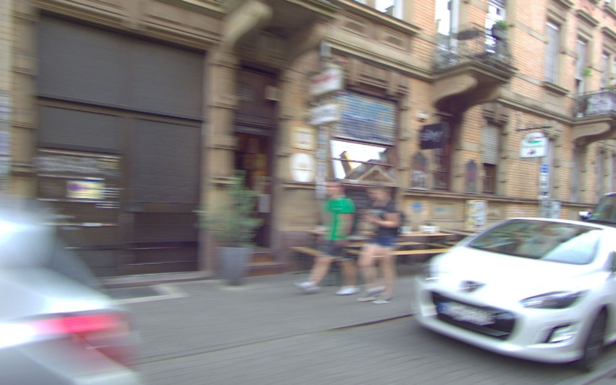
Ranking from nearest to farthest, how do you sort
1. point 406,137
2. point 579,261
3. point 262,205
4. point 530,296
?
point 530,296
point 579,261
point 262,205
point 406,137

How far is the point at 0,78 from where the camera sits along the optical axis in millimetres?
5133

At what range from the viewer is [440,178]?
11.6m

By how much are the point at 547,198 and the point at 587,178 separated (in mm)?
5482

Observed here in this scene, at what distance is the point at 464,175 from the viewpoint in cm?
1148

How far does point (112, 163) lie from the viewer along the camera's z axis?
614 centimetres

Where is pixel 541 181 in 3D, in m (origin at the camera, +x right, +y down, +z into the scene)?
(6.96, -0.29, 12.94)

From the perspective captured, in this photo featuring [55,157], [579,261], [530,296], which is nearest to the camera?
[530,296]

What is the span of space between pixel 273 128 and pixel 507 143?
8.34m

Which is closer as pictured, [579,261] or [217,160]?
[579,261]

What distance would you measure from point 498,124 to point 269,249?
28.3 feet

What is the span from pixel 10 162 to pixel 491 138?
39.4 feet

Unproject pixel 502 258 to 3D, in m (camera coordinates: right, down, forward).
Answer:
(2.11, 0.70, 4.65)

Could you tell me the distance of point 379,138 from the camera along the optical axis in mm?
9775

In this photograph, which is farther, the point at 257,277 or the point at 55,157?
the point at 257,277

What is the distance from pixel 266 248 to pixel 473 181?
22.3 ft

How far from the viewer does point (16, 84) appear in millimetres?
5294

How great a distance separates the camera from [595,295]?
4.17 m

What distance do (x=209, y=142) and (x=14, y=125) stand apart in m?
2.73

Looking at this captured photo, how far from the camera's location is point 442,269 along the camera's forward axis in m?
4.67

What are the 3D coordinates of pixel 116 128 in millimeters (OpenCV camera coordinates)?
(-2914, -927, 6182)

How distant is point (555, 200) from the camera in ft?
42.3

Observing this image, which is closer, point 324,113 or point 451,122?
point 324,113
